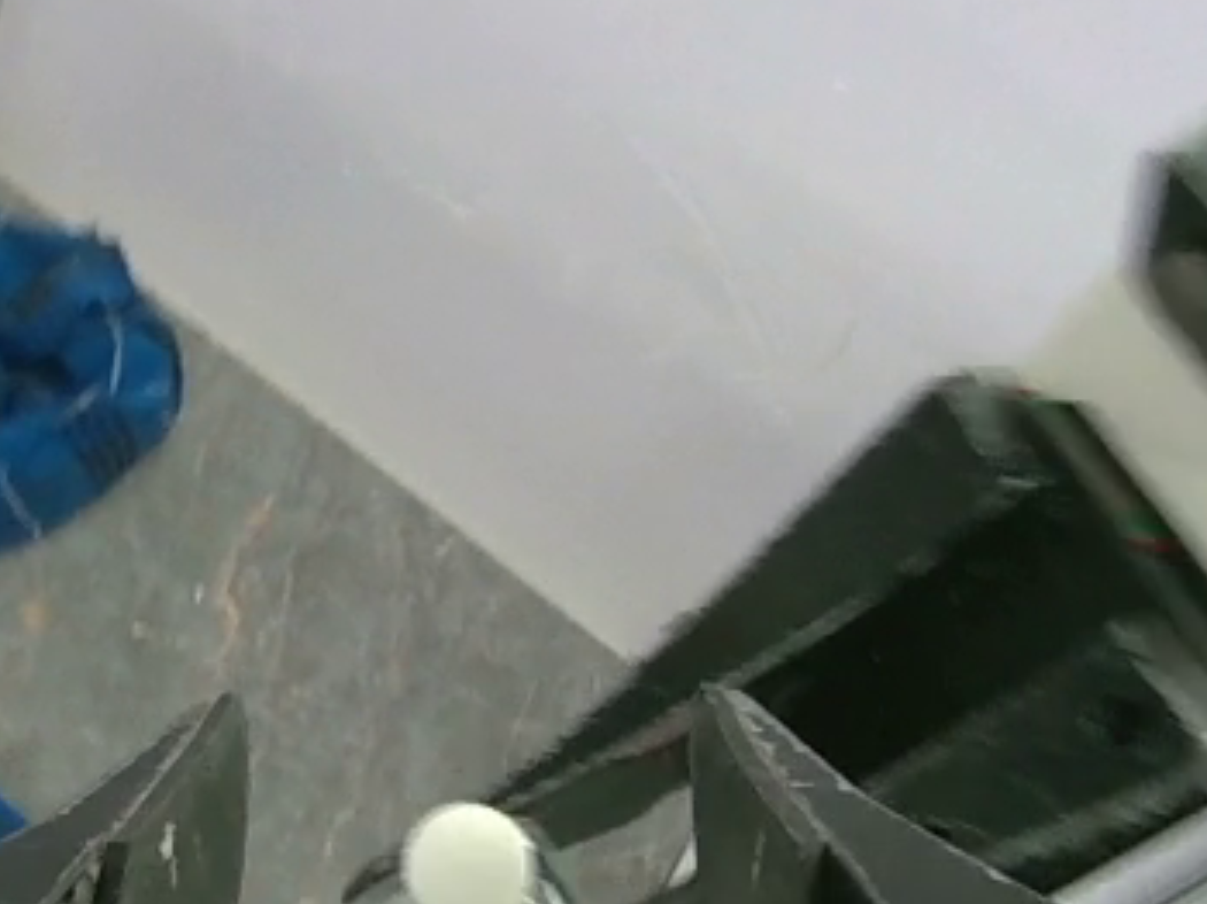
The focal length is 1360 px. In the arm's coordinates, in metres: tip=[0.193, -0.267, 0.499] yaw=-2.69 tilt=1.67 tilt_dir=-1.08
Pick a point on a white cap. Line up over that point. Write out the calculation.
White cap: pixel (470, 860)
Spot straight below the gripper: (389, 845)
Gap right in the picture: about 0.011 m
Gap up in the picture: about -0.001 m
Picture right, in the arm's axes = (cos(yaw), sin(yaw)) = (cos(-2.69), sin(-2.69)) = (-0.900, -0.436)
Picture up, in the arm's axes = (-sin(yaw), cos(yaw)) = (0.436, -0.900)
Move = gap right * picture right + gap up * picture up = 0.011 * (-0.900, -0.436) + (-0.001) * (0.436, -0.900) = (-0.010, -0.004) m
Goal = tip + move = (0.193, -0.267) + (-0.010, -0.004) = (0.183, -0.271) m
Length of the move = sqrt((-0.010)^2 + (-0.004)^2) = 0.011 m
Lined up to begin with (within 0.02 m)? 0.011 < 0.02, so yes
